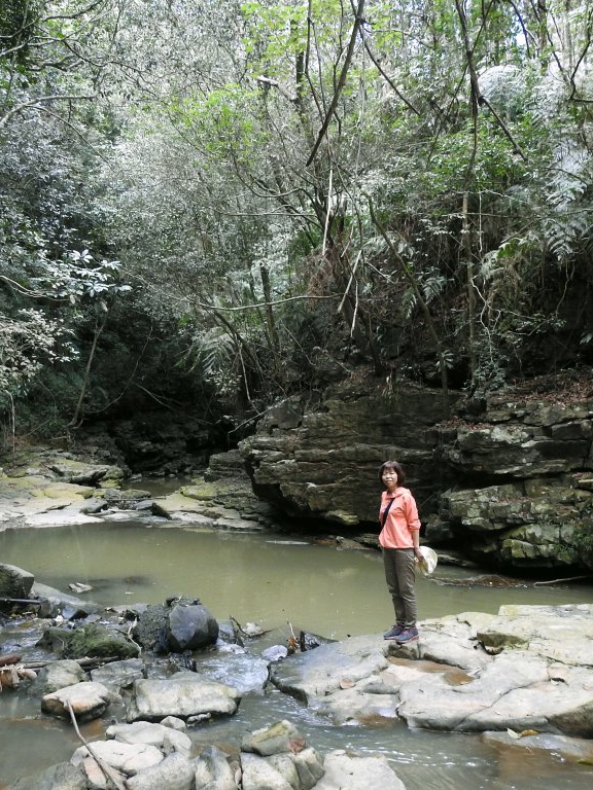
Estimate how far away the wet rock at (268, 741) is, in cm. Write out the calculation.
Opposite edges: (240, 747), (302, 736)
Real size: about 39.6 cm
Apparent size = sqrt((302 - 240)^2 + (747 - 736)^2) = 63 px
Focal length: about 600 px
Depth = focal length * real size / apparent size = 600 * 39.6 / 63 = 377.1 cm
